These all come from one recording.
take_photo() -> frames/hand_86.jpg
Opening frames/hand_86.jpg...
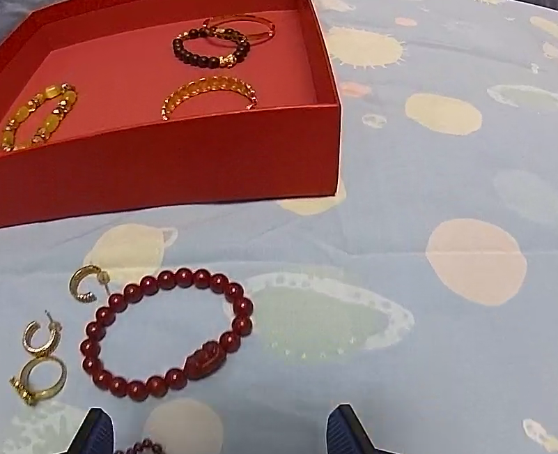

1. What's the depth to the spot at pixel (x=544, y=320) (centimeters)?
15.5cm
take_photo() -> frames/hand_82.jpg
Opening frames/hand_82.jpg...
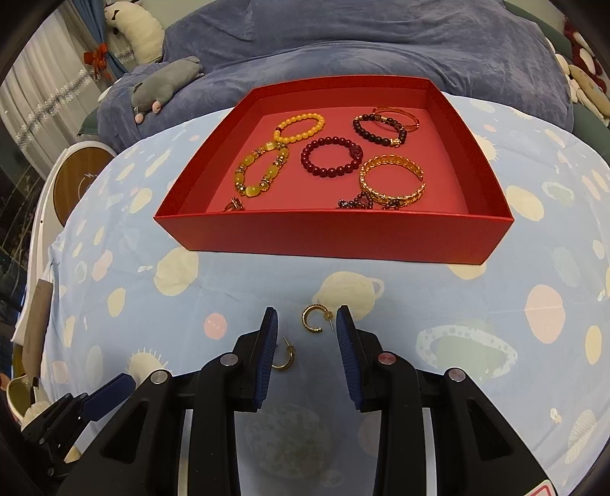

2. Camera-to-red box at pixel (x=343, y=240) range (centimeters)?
13.8cm
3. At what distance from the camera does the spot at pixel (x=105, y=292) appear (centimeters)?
19.6cm
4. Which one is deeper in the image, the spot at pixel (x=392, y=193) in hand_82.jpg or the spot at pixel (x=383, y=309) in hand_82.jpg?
the spot at pixel (x=392, y=193) in hand_82.jpg
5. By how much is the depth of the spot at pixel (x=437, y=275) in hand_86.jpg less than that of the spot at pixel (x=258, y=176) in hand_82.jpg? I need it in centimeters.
5.3cm
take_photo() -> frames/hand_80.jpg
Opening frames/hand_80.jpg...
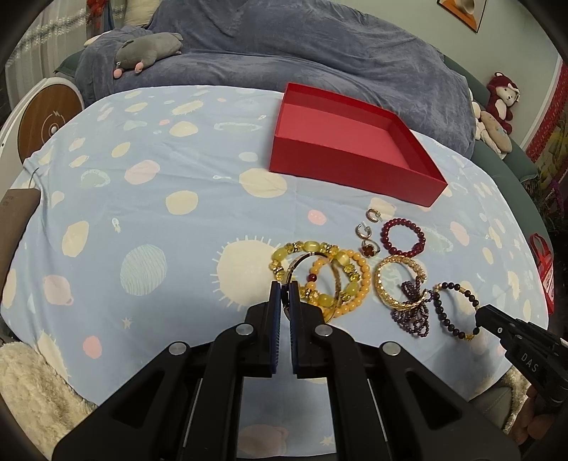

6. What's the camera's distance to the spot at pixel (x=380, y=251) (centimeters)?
21.0cm
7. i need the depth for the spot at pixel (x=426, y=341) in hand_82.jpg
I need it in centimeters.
11.9cm
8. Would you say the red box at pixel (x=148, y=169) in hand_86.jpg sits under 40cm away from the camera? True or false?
true
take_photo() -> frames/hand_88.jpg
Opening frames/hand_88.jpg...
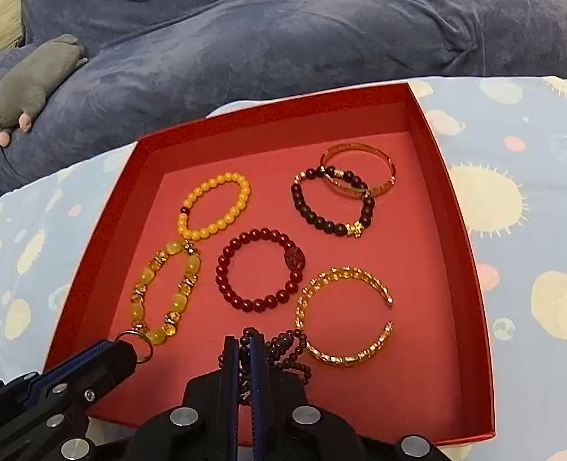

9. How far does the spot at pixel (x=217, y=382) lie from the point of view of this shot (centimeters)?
9.2cm
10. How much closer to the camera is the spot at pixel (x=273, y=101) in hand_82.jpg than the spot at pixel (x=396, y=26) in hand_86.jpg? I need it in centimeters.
4.5cm
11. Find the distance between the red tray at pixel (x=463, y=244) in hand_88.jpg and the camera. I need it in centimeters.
15.2cm
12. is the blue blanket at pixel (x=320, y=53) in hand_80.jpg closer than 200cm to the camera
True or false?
true
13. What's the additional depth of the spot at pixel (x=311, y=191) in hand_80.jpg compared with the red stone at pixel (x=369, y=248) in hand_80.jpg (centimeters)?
4.4cm
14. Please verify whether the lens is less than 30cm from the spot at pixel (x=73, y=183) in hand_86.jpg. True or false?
true
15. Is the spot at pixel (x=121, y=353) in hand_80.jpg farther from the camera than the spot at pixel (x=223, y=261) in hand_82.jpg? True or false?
false
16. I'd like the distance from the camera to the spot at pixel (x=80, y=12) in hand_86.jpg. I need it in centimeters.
33.3cm
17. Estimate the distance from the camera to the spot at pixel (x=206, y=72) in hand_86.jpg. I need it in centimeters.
28.6cm
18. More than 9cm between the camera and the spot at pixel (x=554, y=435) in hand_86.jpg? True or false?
true
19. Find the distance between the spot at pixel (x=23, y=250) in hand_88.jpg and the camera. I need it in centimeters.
34.4cm
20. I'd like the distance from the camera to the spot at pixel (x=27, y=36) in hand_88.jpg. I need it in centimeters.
108.9cm
